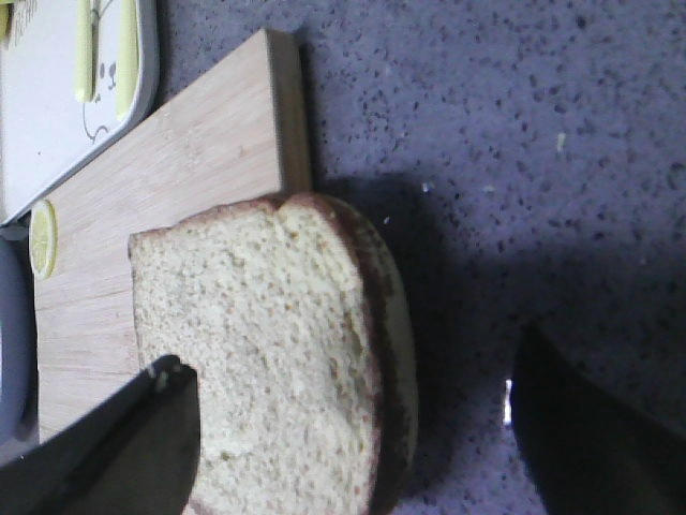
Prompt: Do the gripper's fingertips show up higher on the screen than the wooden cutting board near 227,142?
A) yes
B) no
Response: B)

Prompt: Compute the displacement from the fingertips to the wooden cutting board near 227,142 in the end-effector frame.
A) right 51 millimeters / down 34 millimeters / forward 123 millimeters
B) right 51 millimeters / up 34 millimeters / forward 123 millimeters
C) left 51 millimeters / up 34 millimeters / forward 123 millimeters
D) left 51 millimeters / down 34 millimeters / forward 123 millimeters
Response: C)

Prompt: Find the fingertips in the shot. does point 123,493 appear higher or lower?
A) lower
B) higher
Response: A)

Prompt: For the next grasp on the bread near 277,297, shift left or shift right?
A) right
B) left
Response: B)

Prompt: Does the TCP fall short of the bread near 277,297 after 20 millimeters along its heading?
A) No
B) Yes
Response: B)

